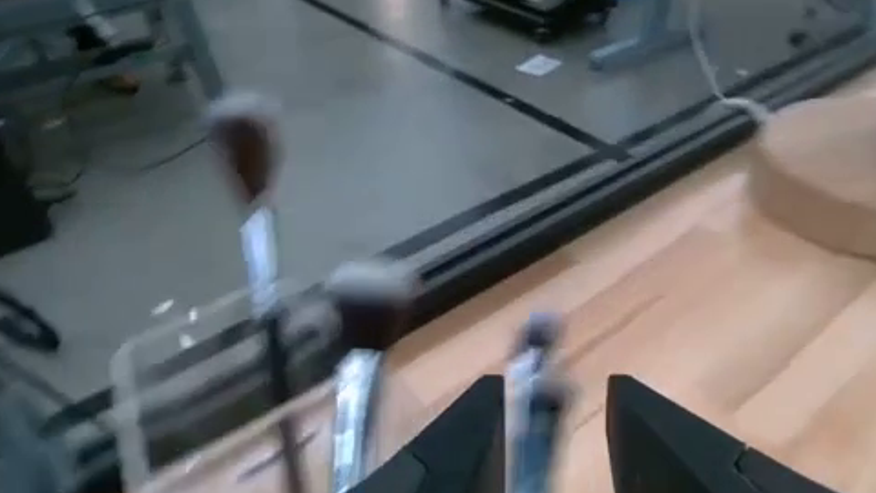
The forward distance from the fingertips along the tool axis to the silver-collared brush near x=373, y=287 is 2.2 inches.
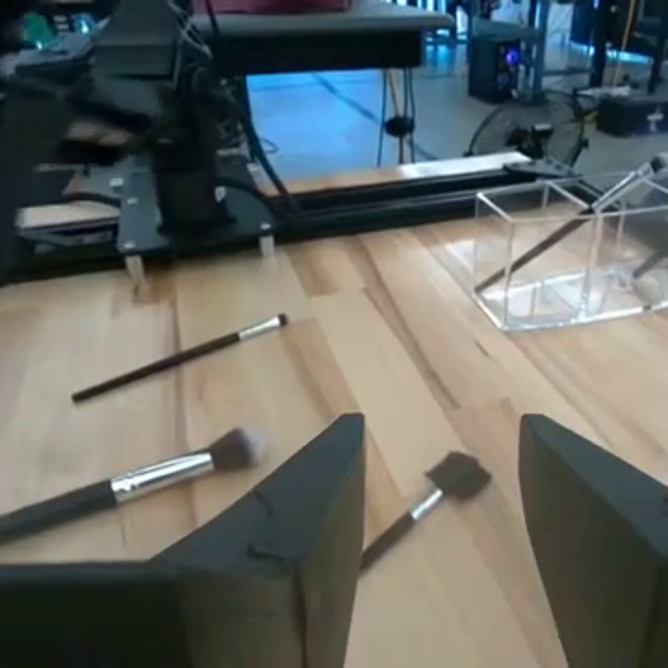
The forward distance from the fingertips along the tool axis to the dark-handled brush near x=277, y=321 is 11.7 inches.
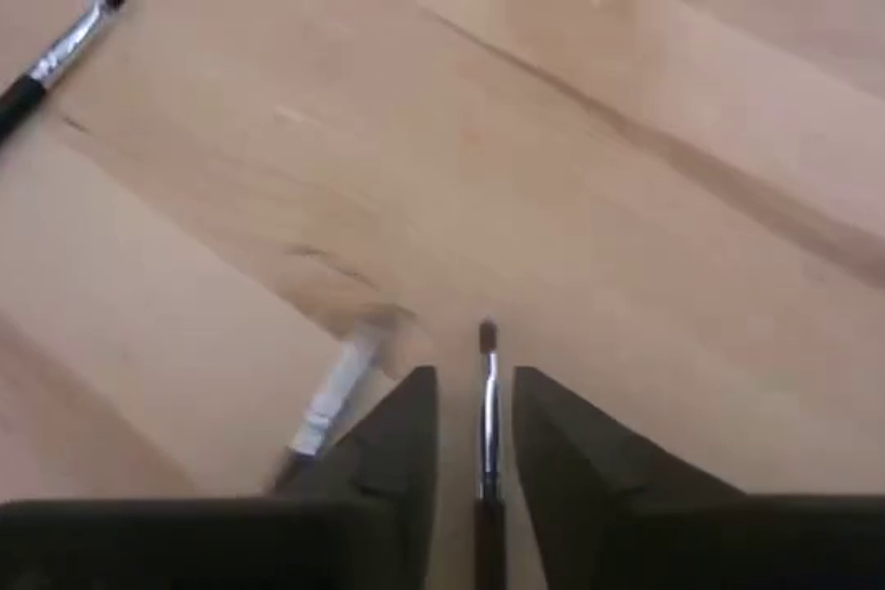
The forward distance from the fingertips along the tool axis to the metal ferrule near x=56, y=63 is 2.5 inches.
